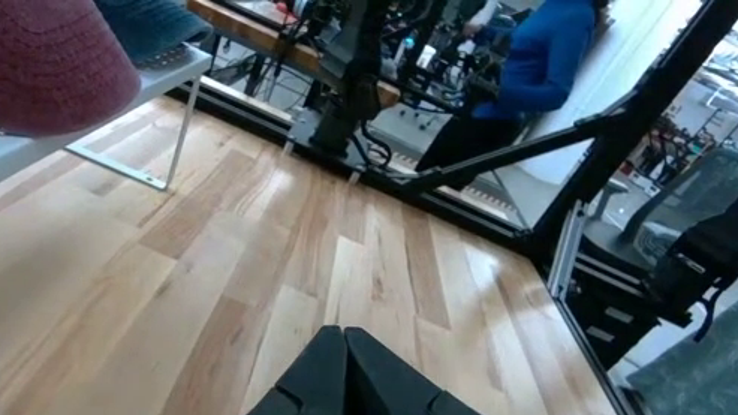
- Estimate how much forward motion is left before the fingertips draw even with the hat at x=20, y=60. Roughly is fine.
- About 11 cm.
- Check whether the hat at x=20, y=60 lies right of the TCP.
- No.
